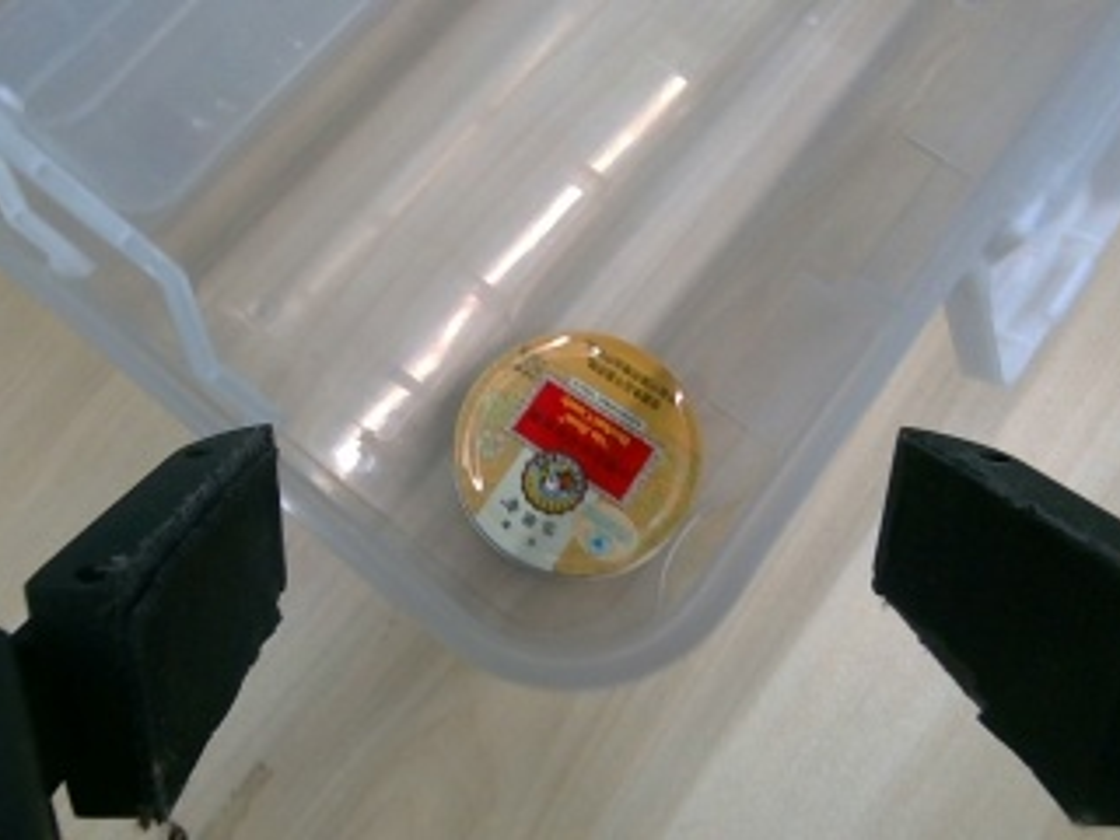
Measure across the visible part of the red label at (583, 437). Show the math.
Physical size: about 3.5 cm
Endpoints: (533, 404), (638, 474)
Apparent size = sqrt((638 - 533)^2 + (474 - 404)^2) = 126 px
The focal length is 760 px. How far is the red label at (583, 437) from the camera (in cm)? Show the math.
Distance from the camera = focal length * physical size / apparent size = 760 * 3.5 / 126 = 21.1 cm
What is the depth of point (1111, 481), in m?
0.232
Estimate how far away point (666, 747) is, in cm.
21.6
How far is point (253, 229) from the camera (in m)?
0.260
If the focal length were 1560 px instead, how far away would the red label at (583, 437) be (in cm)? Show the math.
Distance from the camera = focal length * physical size / apparent size = 1560 * 3.5 / 126 = 43.3 cm
